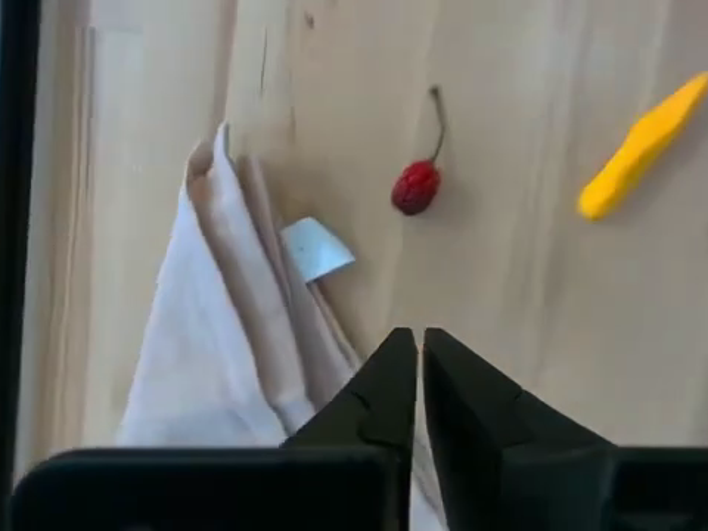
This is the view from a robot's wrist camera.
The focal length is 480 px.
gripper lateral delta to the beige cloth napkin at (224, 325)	left 0.082 metres
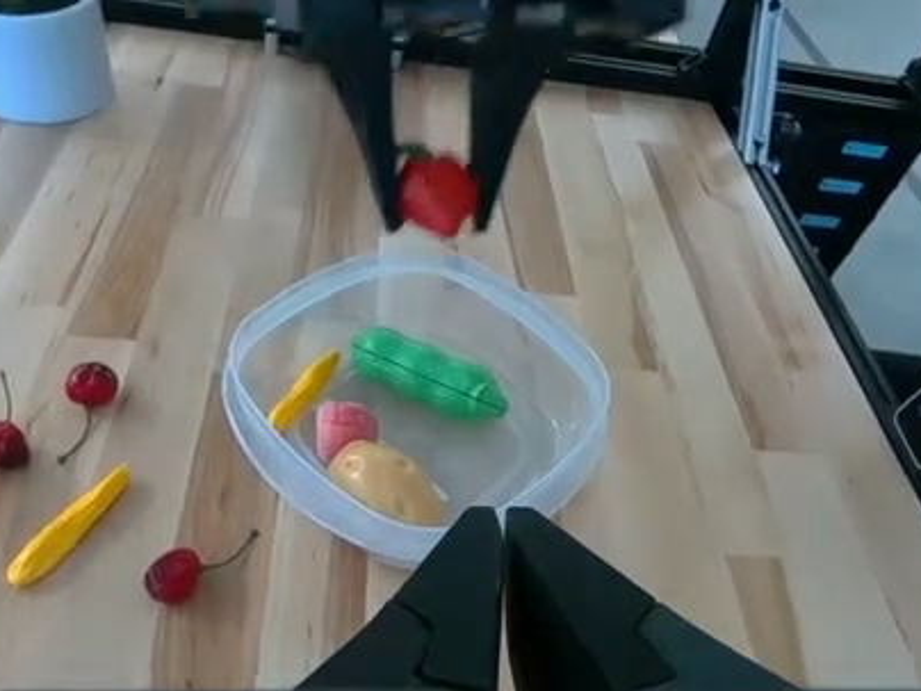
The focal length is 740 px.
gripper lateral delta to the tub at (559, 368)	right 0.057 metres
